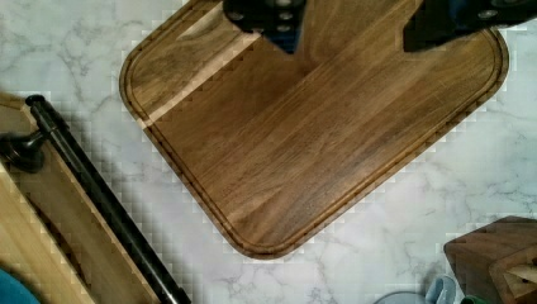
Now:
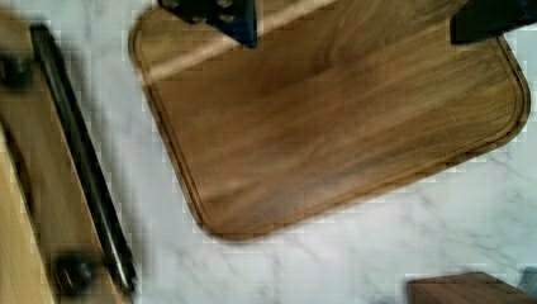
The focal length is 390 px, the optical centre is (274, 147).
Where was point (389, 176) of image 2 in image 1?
[398, 152]
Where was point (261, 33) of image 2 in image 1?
[242, 55]
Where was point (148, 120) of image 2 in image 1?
[160, 165]
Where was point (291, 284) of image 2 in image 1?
[337, 278]
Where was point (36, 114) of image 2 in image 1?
[56, 189]
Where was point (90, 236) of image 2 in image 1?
[142, 288]
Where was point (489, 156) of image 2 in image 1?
[484, 107]
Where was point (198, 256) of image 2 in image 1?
[243, 277]
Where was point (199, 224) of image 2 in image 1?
[236, 248]
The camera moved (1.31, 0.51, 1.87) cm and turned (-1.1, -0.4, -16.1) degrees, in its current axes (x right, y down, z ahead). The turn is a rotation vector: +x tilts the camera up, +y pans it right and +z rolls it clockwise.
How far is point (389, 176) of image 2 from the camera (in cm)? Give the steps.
Same point in image 1: (398, 152)
Lens distortion: small
Corrected for the turn = (398, 152) rotated by (1.1, 0.4, 16.1) degrees = (396, 179)
Shift in x = 396 - 389 = 7 px, too small to triangulate
Depth ≈ 42.1 cm
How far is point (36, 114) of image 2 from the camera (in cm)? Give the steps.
Same point in image 1: (56, 189)
Lens distortion: small
Corrected for the turn = (56, 189) rotated by (1.1, 0.4, 16.1) degrees = (58, 120)
Shift in x = 58 - 36 = 22 px
Pixels from centre = 58 - 274 = -216 px
Depth = (focal length × move right - pixels from centre × move ahead) / shift = (390 × 1.31 - (-216) × 1.87) / 22 = (510.9 - (-403.92)) / 22 = 914.82 / 22 = 41.6 cm
